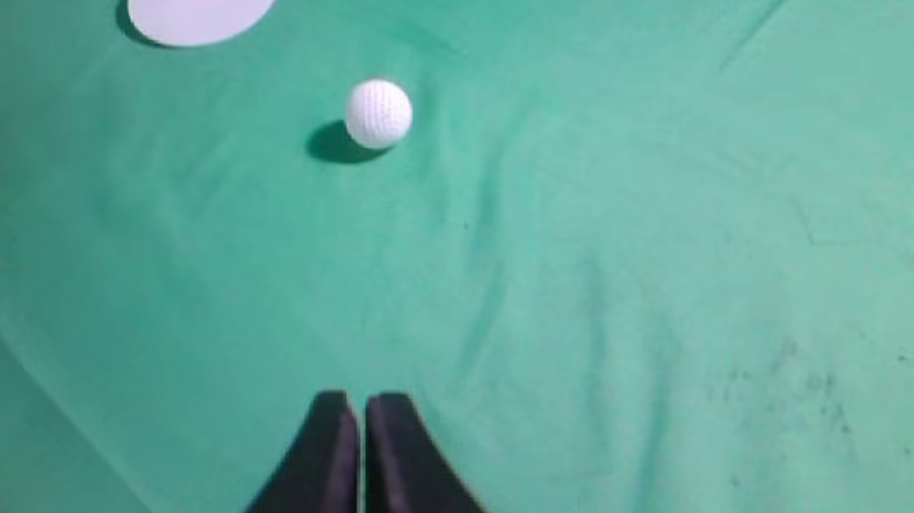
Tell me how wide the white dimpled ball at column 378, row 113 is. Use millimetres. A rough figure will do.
37

